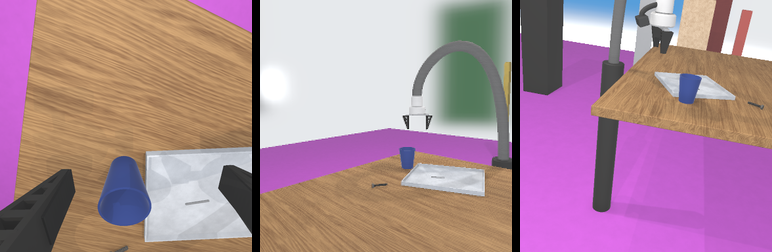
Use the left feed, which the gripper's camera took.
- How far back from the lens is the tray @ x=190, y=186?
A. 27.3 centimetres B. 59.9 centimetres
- A. 27.3 centimetres
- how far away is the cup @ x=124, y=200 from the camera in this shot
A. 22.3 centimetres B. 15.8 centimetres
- A. 22.3 centimetres
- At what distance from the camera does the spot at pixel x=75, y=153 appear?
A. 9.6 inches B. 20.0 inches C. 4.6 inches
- A. 9.6 inches
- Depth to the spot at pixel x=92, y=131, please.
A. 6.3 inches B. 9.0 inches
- B. 9.0 inches
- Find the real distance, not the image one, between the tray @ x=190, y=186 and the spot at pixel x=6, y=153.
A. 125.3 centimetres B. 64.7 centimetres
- A. 125.3 centimetres
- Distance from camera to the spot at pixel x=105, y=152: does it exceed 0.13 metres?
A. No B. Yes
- B. Yes
